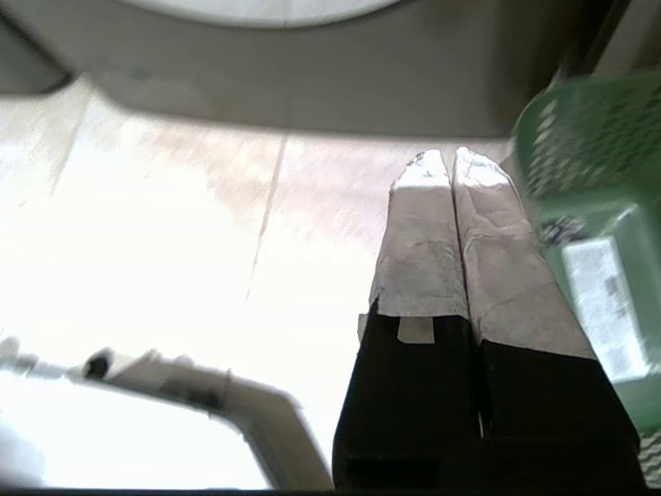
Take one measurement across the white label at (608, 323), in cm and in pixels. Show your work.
True span: about 19.4 cm
Endpoints: (585, 240), (624, 380)
Apparent span = sqrt((624 - 585)^2 + (380 - 240)^2) = 145 px
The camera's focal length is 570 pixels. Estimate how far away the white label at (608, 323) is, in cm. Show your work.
Distance = focal length * true span / apparent span = 570 * 19.4 / 145 = 76.3 cm
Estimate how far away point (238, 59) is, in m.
0.683
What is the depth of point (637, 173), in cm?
74.7
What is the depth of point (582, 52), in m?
0.645
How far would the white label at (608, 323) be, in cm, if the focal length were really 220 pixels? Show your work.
Distance = focal length * true span / apparent span = 220 * 19.4 / 145 = 29.4 cm
